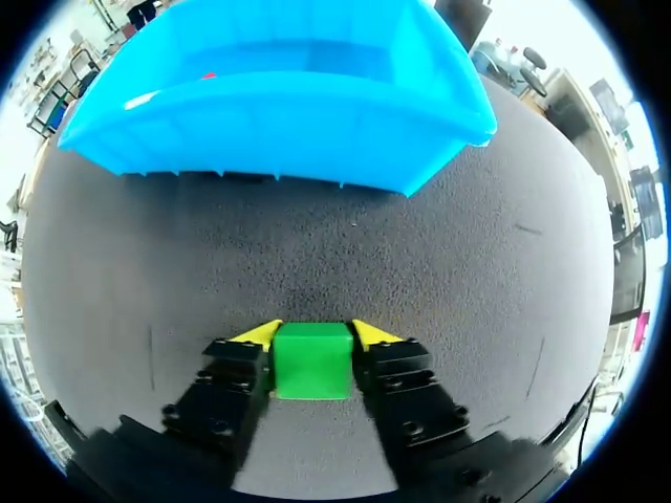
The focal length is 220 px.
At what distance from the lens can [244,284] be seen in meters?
0.109

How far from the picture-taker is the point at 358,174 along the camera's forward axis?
0.103 meters

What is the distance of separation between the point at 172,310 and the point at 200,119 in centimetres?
10.4

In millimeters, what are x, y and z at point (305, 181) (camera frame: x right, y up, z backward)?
(-10, 34, -116)

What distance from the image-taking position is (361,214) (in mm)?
114

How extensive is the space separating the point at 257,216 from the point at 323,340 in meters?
0.071

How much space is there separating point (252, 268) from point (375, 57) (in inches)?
7.50

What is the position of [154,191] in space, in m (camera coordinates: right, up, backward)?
(-0.114, 0.036, -0.114)

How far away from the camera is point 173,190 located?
0.115 m

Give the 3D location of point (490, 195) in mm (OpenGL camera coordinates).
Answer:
(114, 34, -119)

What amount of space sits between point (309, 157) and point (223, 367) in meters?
0.090

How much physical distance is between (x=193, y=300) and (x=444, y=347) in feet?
0.474

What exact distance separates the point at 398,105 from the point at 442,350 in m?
0.122

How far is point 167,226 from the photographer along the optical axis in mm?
111

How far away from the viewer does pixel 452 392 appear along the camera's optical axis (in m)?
0.098

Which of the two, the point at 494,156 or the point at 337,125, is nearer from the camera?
the point at 337,125

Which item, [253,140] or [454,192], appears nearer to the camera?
[253,140]

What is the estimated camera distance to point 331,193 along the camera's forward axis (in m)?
0.116

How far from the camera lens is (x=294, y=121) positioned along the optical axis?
66 millimetres

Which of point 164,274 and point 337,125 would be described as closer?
point 337,125

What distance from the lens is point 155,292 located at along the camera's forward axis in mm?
105
